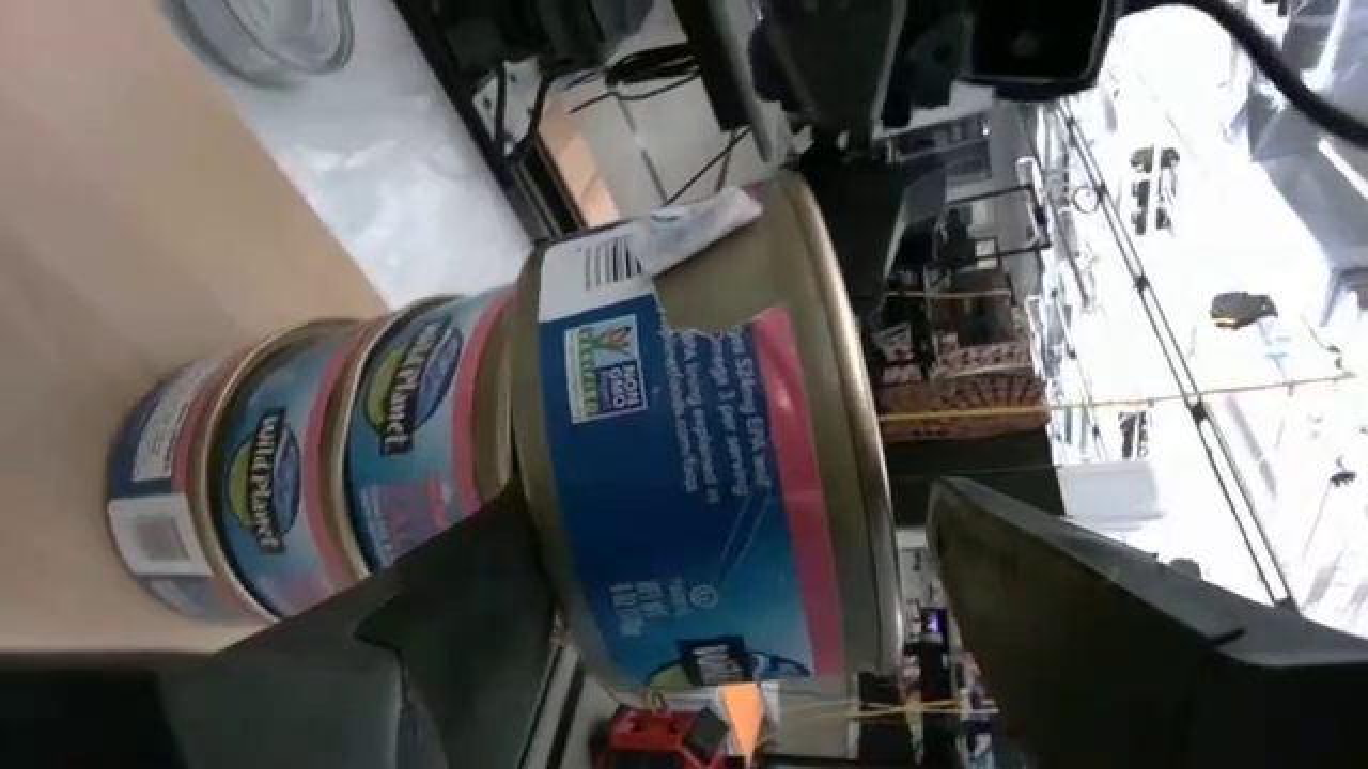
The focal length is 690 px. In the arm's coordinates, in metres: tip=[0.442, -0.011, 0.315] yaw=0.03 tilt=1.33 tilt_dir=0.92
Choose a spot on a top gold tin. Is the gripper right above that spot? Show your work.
Top gold tin: pixel (706, 451)
Spot straight below the gripper: (260, 560)
Error right in the picture ≈ -0.023 m (measured in the arm's xy plane; from this camera angle, the point appears right of the landing spot)
Error up in the picture ≈ 0.001 m
Picture right, in the arm's axes = (cos(yaw), sin(yaw)) = (cos(0.03), sin(0.03)) = (1.000, 0.030)
Picture up, in the arm's axes = (-sin(yaw), cos(yaw)) = (-0.030, 1.000)
Move = error right * picture right + error up * picture up = -0.023 * (1.000, 0.030) + 0.001 * (-0.030, 1.000) = (-0.023, 0.000) m
Target = tip + move = (0.442, -0.011) + (-0.023, 0.000) = (0.419, -0.011) m
Distance to move = sqrt((-0.023)^2 + 0.000^2) = 0.023 m
Lined up (within 0.02 m)? 0.023 >= 0.02, so no
